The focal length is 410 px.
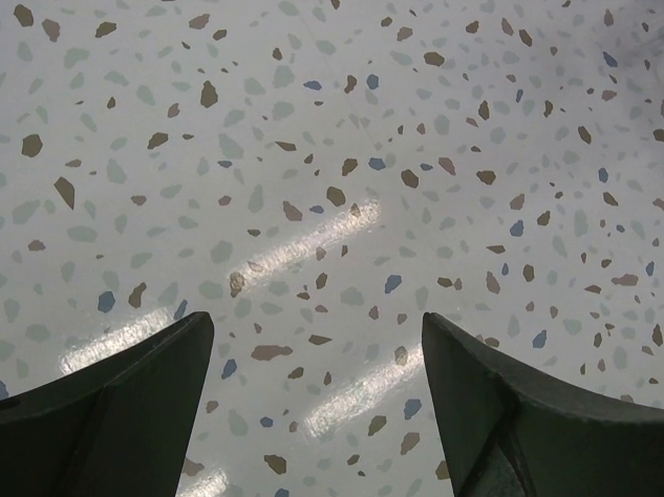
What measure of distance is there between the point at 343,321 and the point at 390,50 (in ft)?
0.853

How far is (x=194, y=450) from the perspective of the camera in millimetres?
295

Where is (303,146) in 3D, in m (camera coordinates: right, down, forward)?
(-0.025, -0.089, 0.356)

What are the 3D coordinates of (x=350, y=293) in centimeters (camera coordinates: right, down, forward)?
(1.6, 3.7, 33.9)

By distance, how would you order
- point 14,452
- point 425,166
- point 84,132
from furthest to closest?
1. point 425,166
2. point 84,132
3. point 14,452

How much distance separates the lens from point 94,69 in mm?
336

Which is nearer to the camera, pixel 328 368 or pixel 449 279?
pixel 328 368

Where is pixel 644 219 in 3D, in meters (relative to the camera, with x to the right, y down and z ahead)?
(0.319, -0.029, 0.408)

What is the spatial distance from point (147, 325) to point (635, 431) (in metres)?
0.315

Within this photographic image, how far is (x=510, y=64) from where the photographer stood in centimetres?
41.5

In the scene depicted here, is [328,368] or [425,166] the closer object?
[328,368]

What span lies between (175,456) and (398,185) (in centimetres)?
29.5

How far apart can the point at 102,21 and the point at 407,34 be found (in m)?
0.273

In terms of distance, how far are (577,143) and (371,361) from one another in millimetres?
307

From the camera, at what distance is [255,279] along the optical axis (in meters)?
0.327

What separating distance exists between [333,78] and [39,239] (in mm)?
274

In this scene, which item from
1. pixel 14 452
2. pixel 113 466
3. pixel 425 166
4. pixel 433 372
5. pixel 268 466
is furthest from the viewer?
pixel 425 166

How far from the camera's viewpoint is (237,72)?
1.175 ft

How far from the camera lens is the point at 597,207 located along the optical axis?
0.401m

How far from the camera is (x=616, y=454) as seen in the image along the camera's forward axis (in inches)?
1.92

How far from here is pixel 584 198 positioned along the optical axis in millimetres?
400

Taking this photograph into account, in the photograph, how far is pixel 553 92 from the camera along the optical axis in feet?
1.371

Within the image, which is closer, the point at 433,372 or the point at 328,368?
the point at 433,372
